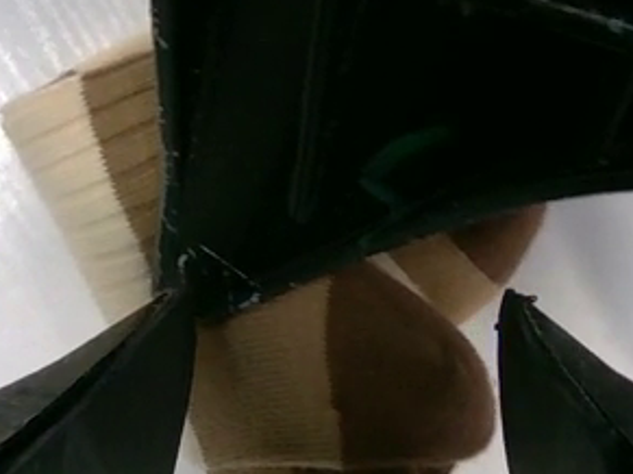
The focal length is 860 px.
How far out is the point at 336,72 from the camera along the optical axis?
119 millimetres

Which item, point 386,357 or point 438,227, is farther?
point 386,357

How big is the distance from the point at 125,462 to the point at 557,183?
6.6 cm

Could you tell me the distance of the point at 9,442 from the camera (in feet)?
0.28

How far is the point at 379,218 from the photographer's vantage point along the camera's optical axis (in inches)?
5.12

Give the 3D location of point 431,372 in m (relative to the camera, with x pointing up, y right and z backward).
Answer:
(-0.024, 0.021, -0.153)

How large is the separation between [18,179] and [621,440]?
0.14m

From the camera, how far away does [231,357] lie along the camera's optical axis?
154mm

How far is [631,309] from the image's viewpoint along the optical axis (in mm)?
215

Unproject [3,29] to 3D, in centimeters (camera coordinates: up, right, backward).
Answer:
(4.4, -6.6, -18.3)

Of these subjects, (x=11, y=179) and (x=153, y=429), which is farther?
(x=11, y=179)

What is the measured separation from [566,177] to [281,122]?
0.04m

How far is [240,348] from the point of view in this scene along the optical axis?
153 millimetres

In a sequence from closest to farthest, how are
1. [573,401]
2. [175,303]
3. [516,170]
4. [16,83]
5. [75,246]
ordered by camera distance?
[573,401]
[516,170]
[175,303]
[75,246]
[16,83]

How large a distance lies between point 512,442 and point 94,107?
0.290 feet

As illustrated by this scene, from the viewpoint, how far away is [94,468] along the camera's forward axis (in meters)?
0.10

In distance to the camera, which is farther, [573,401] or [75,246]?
[75,246]

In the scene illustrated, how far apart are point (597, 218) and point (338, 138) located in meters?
0.11

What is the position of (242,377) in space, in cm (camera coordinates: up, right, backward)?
(-2.5, -1.3, -15.2)

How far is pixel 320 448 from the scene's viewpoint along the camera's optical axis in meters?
0.14

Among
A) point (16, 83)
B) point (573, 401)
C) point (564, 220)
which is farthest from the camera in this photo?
point (564, 220)

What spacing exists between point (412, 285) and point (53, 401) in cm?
8.8

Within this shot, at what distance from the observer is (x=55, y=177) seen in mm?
155
